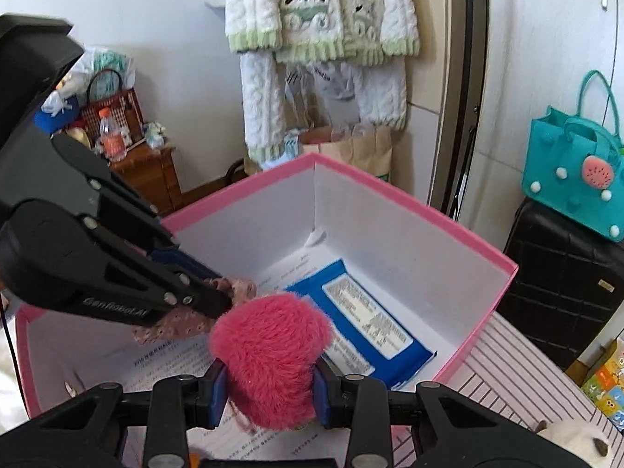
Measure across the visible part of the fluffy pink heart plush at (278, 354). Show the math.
Physical size ≈ 5.8 cm
Edge pixels: (254, 298), (307, 422)
Size in the image = √((307 - 254)² + (422 - 298)²) = 135 px
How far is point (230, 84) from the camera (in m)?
1.24
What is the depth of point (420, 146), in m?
1.03
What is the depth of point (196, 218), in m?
0.25
